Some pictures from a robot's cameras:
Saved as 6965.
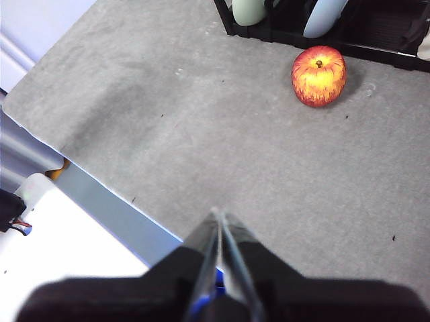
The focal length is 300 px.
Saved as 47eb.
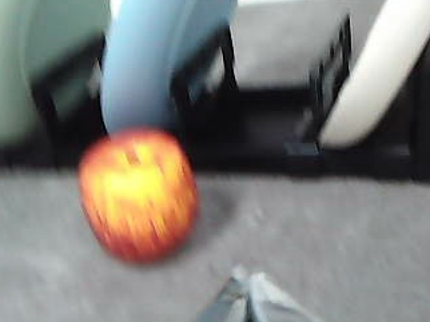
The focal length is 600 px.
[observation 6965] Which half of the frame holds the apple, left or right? right
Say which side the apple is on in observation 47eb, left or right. left
